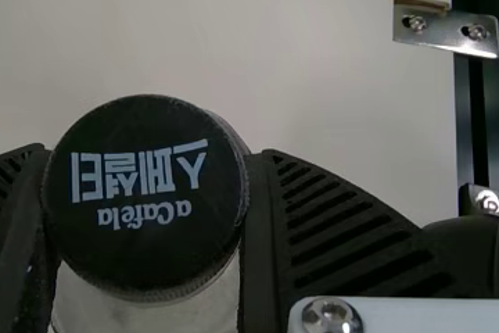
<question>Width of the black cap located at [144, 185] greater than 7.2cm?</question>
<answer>No.</answer>
